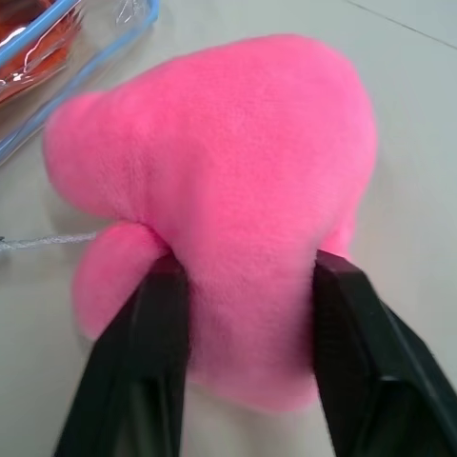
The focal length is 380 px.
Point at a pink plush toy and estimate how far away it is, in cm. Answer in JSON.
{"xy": [229, 159], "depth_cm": 8.0}
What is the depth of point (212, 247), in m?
0.077
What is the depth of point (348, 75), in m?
0.094
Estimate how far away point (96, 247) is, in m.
0.094
